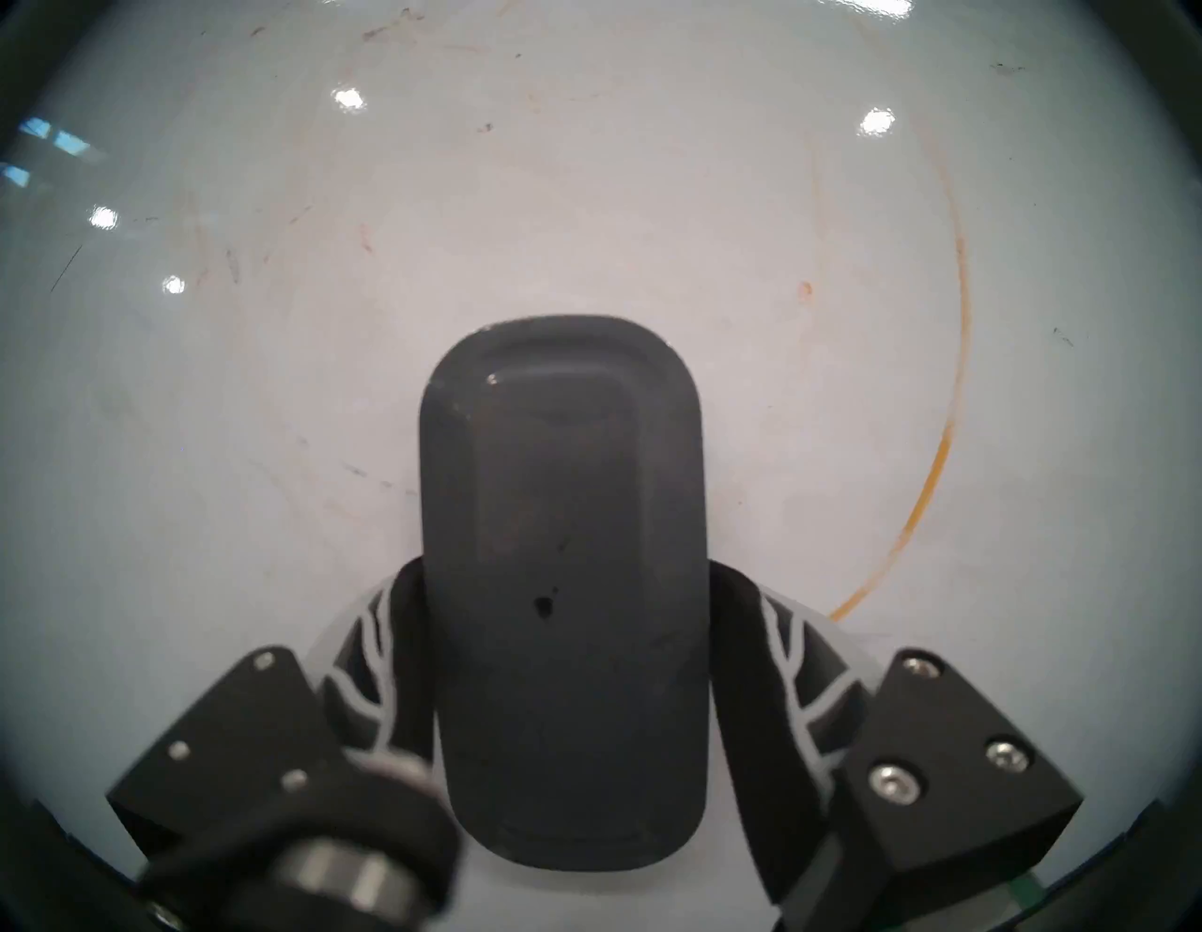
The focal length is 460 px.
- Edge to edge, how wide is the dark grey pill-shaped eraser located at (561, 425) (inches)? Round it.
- 2 inches
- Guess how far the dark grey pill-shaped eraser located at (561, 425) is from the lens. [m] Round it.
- 0.09 meters
